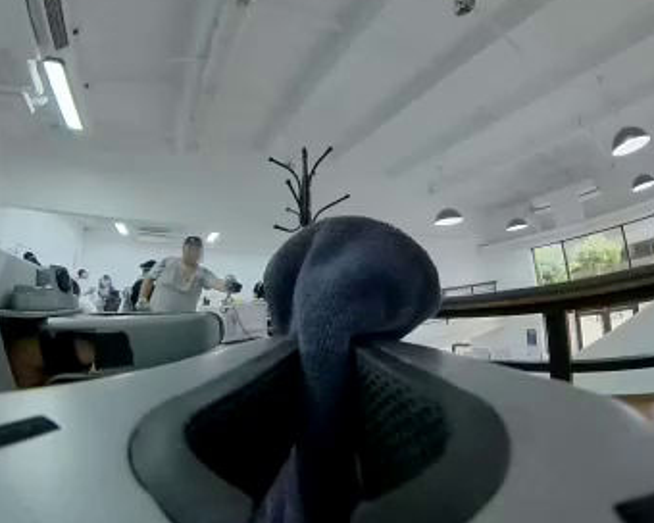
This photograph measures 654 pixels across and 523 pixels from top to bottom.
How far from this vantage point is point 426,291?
11.4 cm

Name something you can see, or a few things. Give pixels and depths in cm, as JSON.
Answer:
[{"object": "dark blue cloth", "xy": [351, 273], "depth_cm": 10.9}]

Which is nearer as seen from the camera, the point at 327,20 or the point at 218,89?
the point at 327,20

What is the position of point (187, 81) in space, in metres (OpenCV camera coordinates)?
(-2.007, -2.460, 3.353)

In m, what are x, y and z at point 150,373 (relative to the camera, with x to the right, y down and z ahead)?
(-0.049, 0.034, 0.076)

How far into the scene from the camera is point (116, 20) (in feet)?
7.36

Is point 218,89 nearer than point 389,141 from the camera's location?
Yes

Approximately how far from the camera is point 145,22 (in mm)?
2367

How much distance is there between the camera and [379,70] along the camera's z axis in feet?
12.10

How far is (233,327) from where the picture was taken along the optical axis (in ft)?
8.29

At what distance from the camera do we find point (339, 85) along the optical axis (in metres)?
3.93

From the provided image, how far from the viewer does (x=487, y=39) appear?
3.02 m

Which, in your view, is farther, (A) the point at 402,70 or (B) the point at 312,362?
(A) the point at 402,70

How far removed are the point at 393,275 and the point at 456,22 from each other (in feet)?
14.70

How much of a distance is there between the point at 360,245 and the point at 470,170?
7.06m

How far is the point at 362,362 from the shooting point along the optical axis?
10.2cm

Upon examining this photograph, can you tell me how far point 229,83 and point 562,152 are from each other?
6785 mm

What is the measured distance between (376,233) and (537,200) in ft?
27.37
